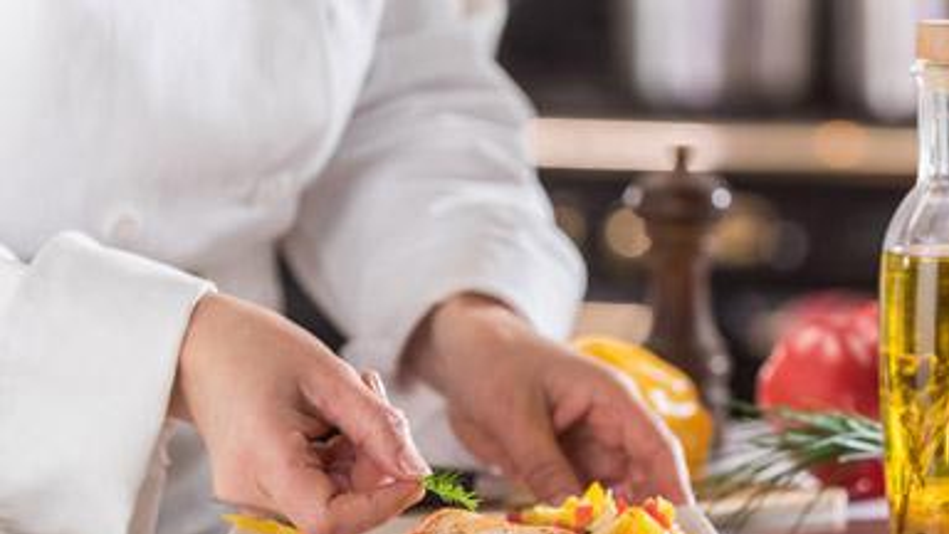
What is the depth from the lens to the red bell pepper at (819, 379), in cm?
201.9
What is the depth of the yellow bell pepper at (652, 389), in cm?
197.0
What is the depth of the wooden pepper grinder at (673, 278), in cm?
208.8
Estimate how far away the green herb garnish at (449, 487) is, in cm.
159.4
